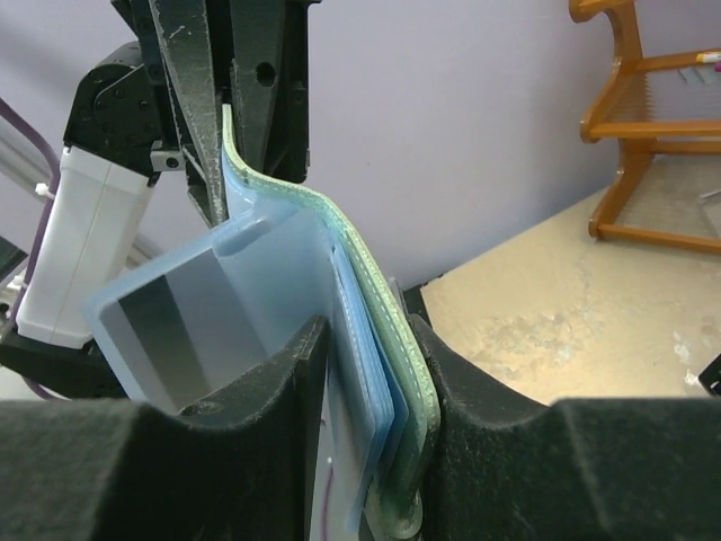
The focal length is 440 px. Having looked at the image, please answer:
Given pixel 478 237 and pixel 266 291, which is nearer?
pixel 266 291

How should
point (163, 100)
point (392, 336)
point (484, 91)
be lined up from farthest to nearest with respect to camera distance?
point (484, 91), point (163, 100), point (392, 336)

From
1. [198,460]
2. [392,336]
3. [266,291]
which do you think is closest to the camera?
[198,460]

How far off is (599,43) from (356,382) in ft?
2.153

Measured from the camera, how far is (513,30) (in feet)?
1.826

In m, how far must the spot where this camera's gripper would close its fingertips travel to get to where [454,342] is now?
0.522

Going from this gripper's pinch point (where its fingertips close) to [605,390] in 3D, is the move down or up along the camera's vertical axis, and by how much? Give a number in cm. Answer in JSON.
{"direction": "down", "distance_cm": 11.2}

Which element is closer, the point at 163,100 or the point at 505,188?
the point at 163,100

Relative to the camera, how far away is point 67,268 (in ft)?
1.066

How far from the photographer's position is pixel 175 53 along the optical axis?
17.1 centimetres

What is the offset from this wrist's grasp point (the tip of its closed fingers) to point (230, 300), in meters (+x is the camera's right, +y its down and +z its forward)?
(-0.047, -0.008, 0.004)

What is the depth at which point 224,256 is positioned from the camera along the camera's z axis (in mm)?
147

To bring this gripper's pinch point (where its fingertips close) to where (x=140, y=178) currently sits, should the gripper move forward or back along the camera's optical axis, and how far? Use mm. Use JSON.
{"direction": "forward", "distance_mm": 142}

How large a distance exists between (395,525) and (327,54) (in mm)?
561

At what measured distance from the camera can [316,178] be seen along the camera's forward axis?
2.168 ft

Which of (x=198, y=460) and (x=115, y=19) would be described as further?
(x=115, y=19)

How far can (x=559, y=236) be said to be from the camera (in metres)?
0.668

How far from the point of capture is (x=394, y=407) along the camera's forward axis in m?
0.101

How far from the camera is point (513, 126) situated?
0.635m

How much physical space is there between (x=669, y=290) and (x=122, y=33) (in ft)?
2.360

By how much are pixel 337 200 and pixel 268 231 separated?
0.555 metres

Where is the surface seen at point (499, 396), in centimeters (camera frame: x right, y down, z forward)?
(2.4, 2.2, 8.0)

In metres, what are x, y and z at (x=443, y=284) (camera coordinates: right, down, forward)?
(0.125, 0.014, 0.738)

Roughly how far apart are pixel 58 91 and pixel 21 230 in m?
0.257

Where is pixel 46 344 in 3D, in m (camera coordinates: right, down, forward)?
(-0.260, 0.055, 0.354)

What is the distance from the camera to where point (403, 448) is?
0.098 meters

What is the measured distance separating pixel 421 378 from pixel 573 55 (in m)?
0.643
